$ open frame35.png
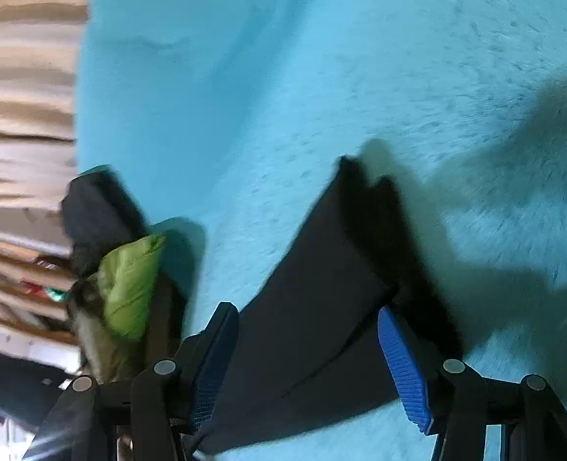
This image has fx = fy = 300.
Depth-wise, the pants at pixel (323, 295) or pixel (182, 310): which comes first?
The pants at pixel (323, 295)
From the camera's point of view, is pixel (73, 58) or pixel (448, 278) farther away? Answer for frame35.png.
Pixel (73, 58)
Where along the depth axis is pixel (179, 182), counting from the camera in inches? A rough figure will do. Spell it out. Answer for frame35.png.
Twenty-eight inches
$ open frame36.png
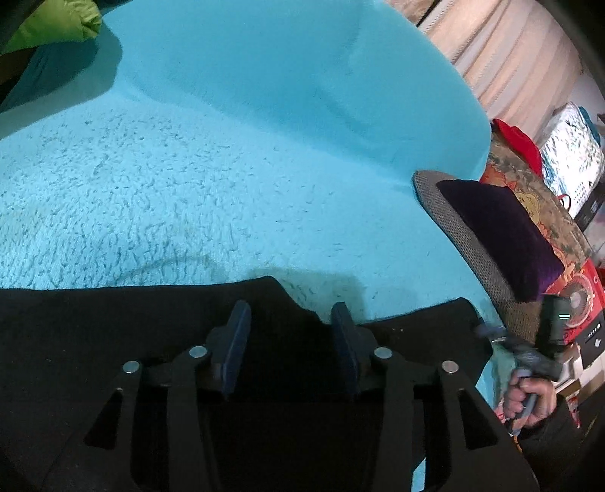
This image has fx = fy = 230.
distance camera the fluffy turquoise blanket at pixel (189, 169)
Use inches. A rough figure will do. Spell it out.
Eight inches
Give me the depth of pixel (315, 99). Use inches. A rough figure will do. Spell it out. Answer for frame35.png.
Eleven inches
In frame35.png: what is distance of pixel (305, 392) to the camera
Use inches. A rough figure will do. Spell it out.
Seven inches
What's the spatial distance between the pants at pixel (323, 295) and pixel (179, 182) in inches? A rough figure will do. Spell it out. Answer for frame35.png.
Twenty-five inches
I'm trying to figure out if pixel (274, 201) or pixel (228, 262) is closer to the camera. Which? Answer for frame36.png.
Pixel (228, 262)
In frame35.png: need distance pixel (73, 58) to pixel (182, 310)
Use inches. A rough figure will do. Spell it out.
Thirty-five inches
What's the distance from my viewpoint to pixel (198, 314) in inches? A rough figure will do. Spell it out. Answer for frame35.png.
Twenty-five inches
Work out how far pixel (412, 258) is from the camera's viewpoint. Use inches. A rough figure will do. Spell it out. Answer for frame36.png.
Twelve inches
